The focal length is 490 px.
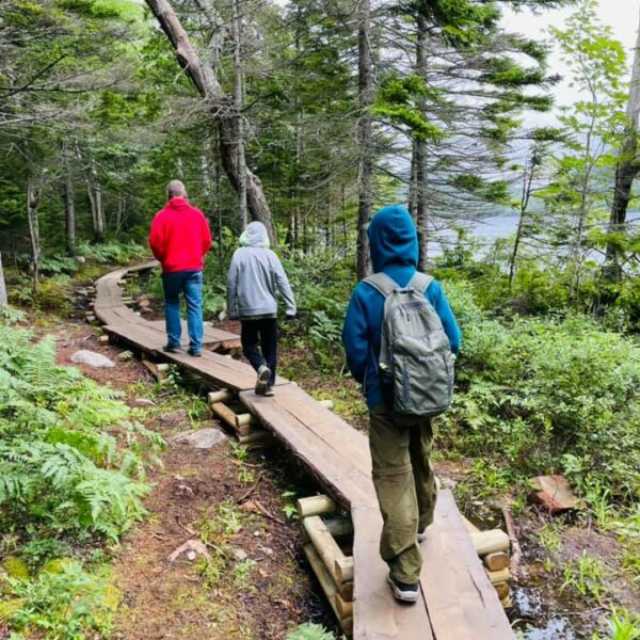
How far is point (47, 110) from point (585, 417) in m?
9.42

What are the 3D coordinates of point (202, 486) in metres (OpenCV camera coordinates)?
(-1.07, 1.52, 4.48)

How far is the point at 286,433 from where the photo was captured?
4.80m

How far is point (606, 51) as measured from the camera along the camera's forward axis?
9.30m

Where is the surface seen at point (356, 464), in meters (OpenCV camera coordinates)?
(0.32, 1.25, 4.25)

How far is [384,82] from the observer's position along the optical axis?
8.68 m

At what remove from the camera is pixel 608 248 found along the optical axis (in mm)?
10766

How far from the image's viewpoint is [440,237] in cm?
1322

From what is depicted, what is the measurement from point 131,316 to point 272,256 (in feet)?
21.0

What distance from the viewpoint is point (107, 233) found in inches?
1009

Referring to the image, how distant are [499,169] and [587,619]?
11.0 m

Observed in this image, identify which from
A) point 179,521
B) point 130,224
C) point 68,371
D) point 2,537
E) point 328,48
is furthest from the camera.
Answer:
point 130,224

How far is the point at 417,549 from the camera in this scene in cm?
281

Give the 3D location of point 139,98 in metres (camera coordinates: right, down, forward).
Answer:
(-5.97, -7.30, 16.27)

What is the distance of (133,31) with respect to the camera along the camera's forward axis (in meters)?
9.89

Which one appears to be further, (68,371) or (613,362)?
(613,362)

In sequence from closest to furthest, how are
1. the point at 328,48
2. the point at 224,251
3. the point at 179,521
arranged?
the point at 179,521 < the point at 328,48 < the point at 224,251

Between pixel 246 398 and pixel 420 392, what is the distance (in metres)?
3.47

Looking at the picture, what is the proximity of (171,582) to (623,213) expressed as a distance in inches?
467

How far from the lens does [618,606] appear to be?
3.78 metres

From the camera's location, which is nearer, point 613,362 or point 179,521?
point 179,521

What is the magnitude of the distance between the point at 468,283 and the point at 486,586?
10.2m

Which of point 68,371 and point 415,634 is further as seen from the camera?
point 68,371
